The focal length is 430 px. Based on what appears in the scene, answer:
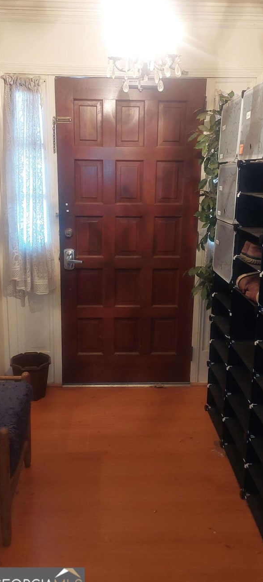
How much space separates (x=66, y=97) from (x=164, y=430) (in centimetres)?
226

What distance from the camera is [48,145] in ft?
9.54

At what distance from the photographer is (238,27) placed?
280 cm

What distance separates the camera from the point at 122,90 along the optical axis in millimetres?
2808

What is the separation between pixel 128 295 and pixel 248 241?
1162 mm

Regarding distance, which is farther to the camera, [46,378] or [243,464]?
[46,378]

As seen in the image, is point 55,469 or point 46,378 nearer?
point 55,469

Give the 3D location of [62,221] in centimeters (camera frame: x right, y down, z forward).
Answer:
(-48, -49, 302)

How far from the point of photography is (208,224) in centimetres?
280

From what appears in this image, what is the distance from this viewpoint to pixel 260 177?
221 cm

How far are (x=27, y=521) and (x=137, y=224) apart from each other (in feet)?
6.35

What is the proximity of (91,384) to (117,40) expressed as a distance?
7.95ft

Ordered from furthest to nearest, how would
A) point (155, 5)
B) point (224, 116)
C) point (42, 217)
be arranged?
1. point (42, 217)
2. point (224, 116)
3. point (155, 5)

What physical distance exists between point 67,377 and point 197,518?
5.04 ft

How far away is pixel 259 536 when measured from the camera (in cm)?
197

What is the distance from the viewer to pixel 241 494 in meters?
2.19

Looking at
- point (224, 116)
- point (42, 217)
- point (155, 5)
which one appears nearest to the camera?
point (155, 5)

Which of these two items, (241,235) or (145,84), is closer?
(241,235)

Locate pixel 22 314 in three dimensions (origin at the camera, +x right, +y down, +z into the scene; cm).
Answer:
(-81, 18, 319)

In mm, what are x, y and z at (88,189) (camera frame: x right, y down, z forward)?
(-300, -709, 2985)

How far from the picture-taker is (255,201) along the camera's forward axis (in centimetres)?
223

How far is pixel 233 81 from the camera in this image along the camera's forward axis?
9.46 ft

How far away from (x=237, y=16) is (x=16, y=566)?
329 centimetres
